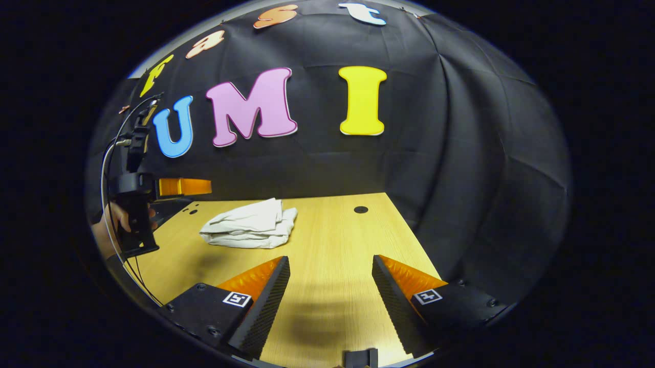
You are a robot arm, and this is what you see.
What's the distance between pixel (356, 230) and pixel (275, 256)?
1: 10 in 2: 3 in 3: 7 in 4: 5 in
1
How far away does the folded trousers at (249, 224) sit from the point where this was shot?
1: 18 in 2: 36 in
1
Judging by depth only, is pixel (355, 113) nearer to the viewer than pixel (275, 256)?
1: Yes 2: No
2
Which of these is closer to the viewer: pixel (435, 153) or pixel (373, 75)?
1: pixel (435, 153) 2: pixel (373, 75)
2
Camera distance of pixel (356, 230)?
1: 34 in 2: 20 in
2
